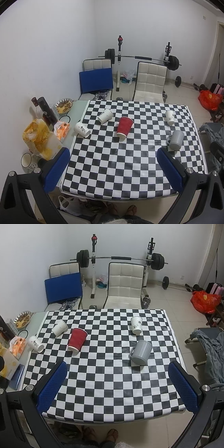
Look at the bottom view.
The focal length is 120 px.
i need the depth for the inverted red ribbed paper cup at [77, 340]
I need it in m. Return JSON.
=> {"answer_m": 0.596}
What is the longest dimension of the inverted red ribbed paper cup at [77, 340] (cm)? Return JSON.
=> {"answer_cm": 12.6}
